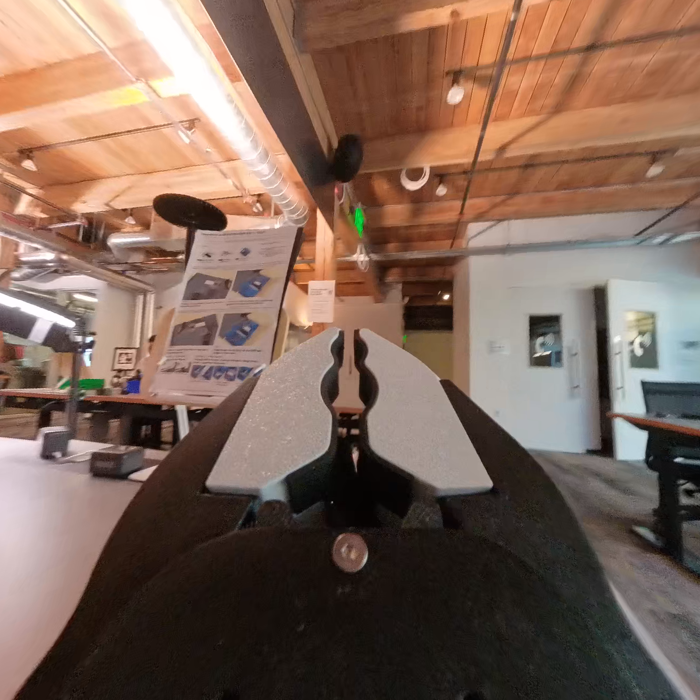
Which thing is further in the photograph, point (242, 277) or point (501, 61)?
point (501, 61)

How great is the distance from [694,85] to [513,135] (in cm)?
136.6

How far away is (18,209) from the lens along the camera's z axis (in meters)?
4.12

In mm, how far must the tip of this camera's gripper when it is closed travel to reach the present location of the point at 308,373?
51

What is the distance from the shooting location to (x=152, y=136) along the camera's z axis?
3.15 meters

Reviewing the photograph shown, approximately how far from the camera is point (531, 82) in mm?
2474

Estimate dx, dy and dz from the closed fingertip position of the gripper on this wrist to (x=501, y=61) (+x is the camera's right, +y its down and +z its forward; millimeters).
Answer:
(981, -1856, 1753)

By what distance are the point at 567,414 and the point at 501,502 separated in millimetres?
5144

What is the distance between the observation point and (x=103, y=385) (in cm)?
288.0

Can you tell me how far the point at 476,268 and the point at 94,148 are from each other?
516.7cm

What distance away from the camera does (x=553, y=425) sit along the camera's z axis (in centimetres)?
415.0

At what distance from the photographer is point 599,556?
1.62 meters

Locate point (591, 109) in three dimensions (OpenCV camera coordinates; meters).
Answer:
(2.193, -2.189, 2.670)

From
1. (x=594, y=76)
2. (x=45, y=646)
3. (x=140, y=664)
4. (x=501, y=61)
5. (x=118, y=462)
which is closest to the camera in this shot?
(x=140, y=664)

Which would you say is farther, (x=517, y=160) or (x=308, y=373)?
(x=517, y=160)

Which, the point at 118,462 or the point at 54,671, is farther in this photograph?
the point at 118,462

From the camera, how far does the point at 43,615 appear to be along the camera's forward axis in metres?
0.26

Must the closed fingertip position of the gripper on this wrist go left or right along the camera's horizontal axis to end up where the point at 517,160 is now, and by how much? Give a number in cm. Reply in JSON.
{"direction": "right", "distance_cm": 190.1}

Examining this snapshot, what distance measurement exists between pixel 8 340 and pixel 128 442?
4208 mm

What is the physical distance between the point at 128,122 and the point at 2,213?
2.35 metres

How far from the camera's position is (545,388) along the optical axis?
13.851 feet

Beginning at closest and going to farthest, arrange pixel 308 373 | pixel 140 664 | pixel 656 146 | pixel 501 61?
1. pixel 140 664
2. pixel 308 373
3. pixel 501 61
4. pixel 656 146

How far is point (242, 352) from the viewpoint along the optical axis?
2.034 feet

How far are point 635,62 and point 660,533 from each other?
11.232 feet

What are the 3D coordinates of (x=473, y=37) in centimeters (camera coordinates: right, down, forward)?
(90.9, -230.0, 216.3)

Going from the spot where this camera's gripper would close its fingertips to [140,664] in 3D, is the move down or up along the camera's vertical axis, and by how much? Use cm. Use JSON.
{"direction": "down", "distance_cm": 5.0}

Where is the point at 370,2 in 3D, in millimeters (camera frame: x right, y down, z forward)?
(132, -2223, 1880)
